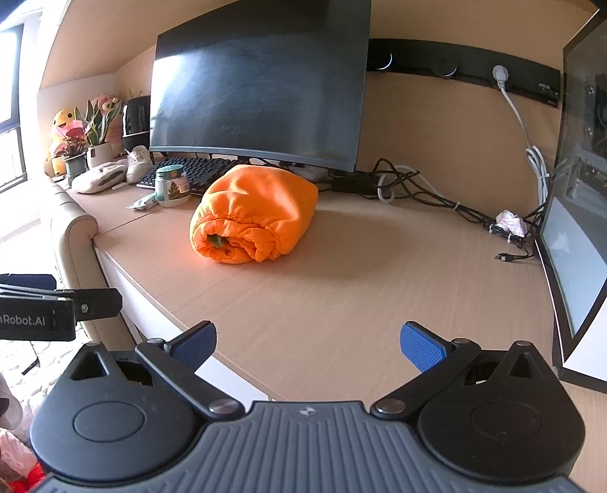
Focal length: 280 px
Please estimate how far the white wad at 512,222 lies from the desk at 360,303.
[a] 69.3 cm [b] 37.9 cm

[b] 37.9 cm

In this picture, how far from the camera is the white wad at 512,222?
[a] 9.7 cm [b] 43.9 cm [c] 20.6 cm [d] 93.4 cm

[b] 43.9 cm

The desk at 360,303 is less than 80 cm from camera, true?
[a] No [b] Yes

[b] Yes

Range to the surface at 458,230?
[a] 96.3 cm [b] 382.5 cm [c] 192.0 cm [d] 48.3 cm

[d] 48.3 cm

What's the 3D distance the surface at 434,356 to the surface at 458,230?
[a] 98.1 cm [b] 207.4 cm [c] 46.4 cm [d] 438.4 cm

[c] 46.4 cm

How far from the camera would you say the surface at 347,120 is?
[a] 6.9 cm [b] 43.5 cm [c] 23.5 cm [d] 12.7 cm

[b] 43.5 cm

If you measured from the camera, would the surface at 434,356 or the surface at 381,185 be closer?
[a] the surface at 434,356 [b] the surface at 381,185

[a] the surface at 434,356

